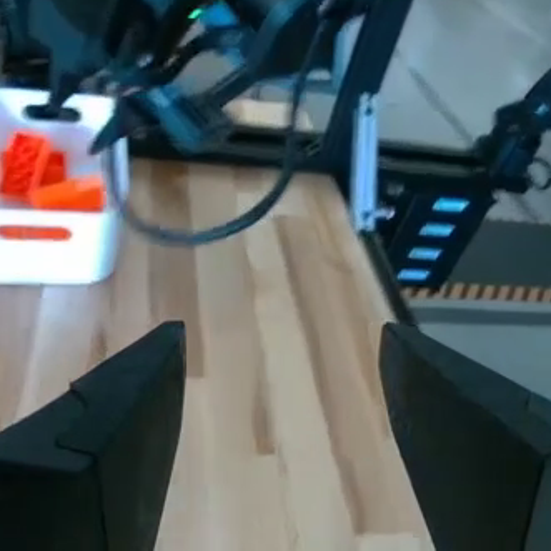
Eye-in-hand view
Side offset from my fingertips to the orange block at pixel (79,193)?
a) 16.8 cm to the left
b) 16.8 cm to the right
a
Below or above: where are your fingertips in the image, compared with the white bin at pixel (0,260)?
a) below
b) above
a
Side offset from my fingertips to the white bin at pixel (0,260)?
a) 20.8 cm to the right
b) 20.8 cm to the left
b
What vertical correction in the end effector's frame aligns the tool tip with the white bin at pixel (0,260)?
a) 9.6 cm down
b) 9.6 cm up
a
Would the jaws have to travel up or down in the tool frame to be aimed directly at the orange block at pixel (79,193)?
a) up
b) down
b
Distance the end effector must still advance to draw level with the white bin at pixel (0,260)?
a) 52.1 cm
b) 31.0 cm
b
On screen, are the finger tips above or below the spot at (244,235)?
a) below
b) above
a
